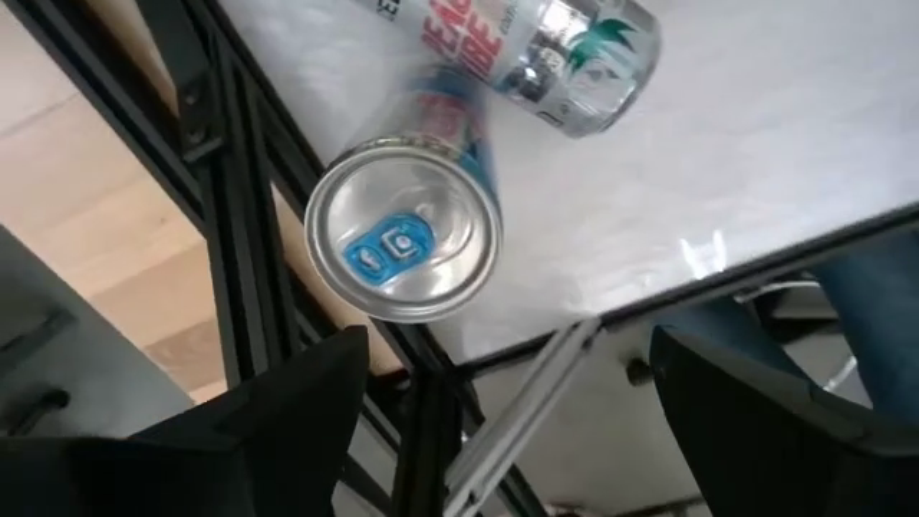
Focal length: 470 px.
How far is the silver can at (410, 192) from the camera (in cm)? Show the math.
Actual size ~ 4.7 cm
Edge pixels: (356, 143), (494, 267)
Apparent size = sqrt((494 - 356)**2 + (267 - 143)**2) = 186 px
Distance = focal length * actual size / apparent size = 470 * 4.7 / 186 = 11.9 cm
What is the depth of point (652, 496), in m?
1.663
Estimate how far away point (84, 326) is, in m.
1.295
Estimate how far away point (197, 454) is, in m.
0.050
